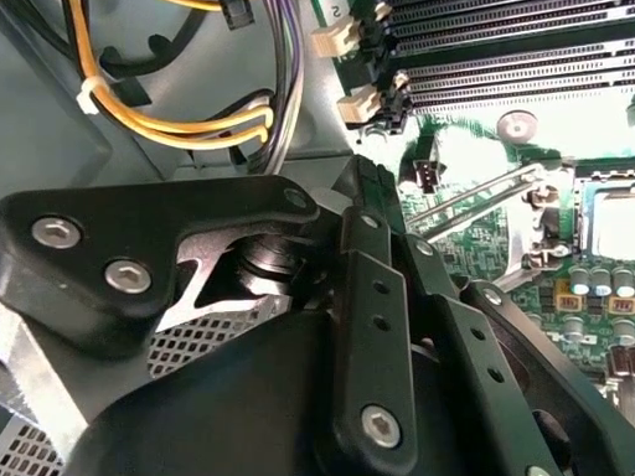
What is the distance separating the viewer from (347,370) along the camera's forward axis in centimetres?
7.1

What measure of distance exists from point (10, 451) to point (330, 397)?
0.127 meters

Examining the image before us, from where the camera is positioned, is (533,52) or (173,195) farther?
(533,52)

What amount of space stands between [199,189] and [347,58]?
0.053m

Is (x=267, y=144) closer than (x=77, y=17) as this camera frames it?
No

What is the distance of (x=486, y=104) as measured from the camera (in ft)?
0.441

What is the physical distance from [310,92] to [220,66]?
0.111 ft

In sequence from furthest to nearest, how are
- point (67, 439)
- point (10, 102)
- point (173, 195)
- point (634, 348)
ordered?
point (634, 348), point (10, 102), point (173, 195), point (67, 439)

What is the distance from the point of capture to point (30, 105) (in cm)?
17.3

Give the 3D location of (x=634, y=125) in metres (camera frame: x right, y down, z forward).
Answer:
(0.083, -0.029, 0.124)

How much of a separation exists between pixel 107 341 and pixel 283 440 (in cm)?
3.0

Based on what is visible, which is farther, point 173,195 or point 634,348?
point 634,348

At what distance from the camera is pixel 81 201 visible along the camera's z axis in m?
0.082

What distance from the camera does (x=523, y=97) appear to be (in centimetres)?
12.8

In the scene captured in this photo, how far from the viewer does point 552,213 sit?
0.163 metres

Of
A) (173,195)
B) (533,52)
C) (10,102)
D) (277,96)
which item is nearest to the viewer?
(173,195)

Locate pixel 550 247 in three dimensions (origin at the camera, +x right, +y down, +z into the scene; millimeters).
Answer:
(83, 3, 172)

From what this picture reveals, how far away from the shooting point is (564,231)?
16.8 cm

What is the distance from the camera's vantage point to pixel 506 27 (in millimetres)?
116

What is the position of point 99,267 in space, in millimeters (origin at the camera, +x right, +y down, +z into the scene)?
(-32, 4, 73)

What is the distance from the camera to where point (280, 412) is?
68 millimetres

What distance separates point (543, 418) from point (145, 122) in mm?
109
